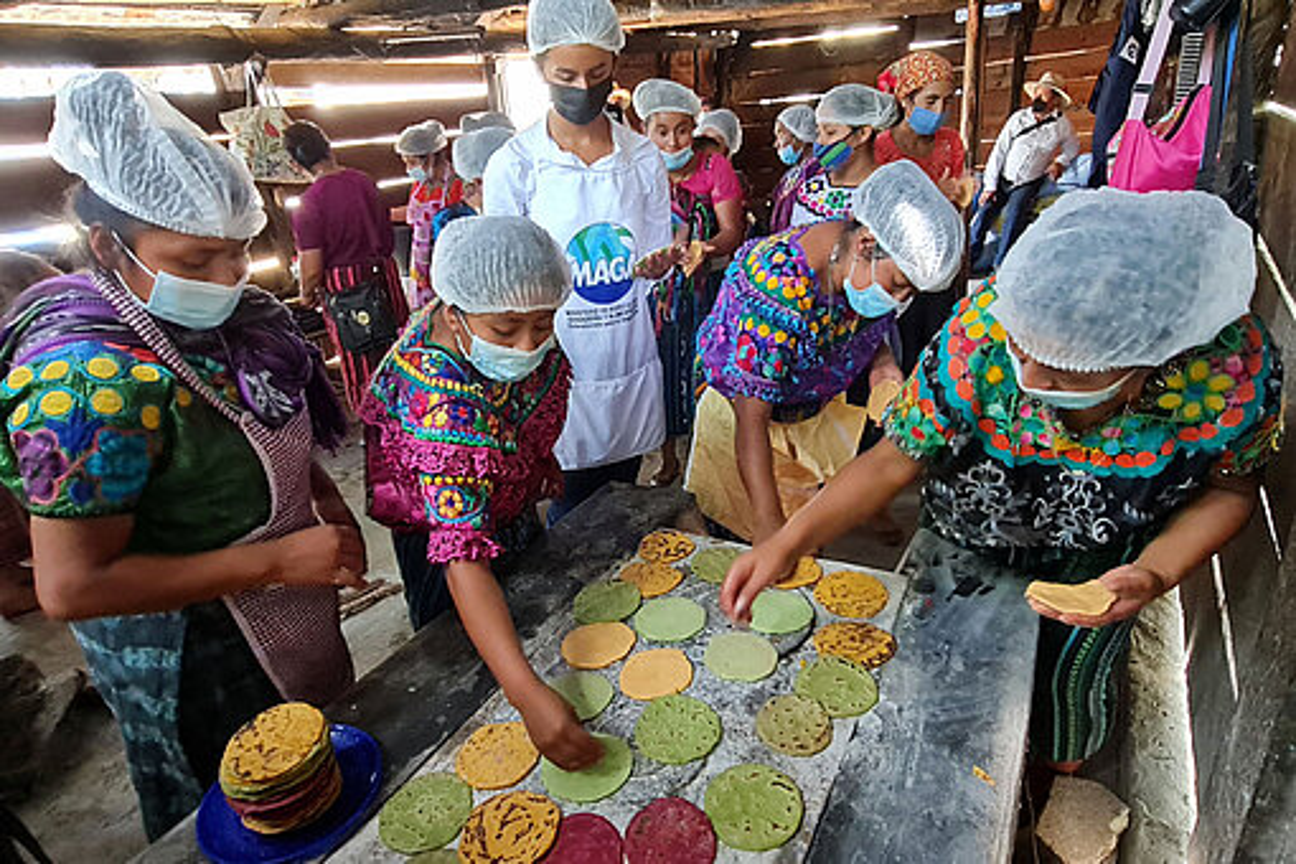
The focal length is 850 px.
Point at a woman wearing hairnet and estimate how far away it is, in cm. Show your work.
Position in the image: (1078, 430)
Edges: (1032, 735), (1221, 202)
Span in pixels = √((1221 − 1032)² + (735 − 202)²) = 566 px
Real span ≈ 90.2 cm
Depth = focal length × real span / span in pixels = 850 × 90.2 / 566 = 135.5 cm
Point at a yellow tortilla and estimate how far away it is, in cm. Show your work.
Position in the image: (1073, 598)
Edges: (1027, 593), (1114, 600)
Span in pixels = √((1114 − 1027)² + (600 − 593)²) = 87 px
Real span ≈ 13.4 cm
Depth = focal length × real span / span in pixels = 850 × 13.4 / 87 = 130.9 cm
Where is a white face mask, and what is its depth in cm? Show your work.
Position in the image: (1066, 395)
Edges: (1017, 382), (1114, 397)
Span in pixels = √((1114 − 1017)² + (397 − 382)²) = 98 px
Real span ≈ 14.5 cm
Depth = focal length × real span / span in pixels = 850 × 14.5 / 98 = 125.8 cm
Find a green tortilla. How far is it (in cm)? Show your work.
Position in the image: (753, 806)
Edges: (707, 799), (804, 814)
Span in pixels = √((804 − 707)² + (814 − 799)²) = 98 px
Real span ≈ 13.8 cm
Depth = focal length × real span / span in pixels = 850 × 13.8 / 98 = 119.7 cm
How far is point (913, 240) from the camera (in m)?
1.653
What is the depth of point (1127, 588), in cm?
131.7
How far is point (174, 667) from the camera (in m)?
1.410
